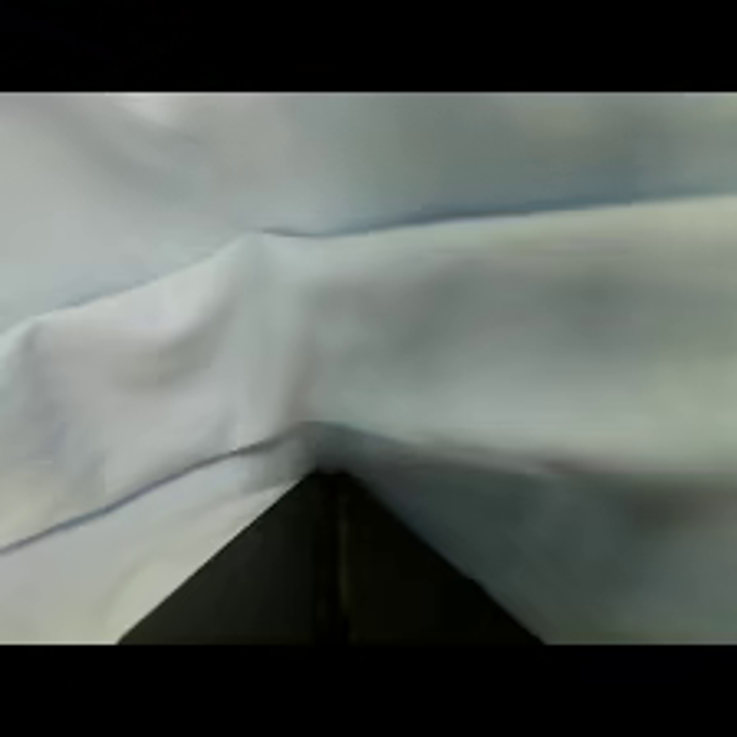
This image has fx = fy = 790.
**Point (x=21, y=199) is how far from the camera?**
15.8 centimeters

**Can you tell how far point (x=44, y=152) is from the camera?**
15.8 centimeters

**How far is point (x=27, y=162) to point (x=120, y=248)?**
2.4 centimeters

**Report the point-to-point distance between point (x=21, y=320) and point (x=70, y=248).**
1.8 centimeters

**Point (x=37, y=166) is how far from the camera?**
15.8 centimeters

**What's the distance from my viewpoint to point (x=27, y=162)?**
15.7 centimeters

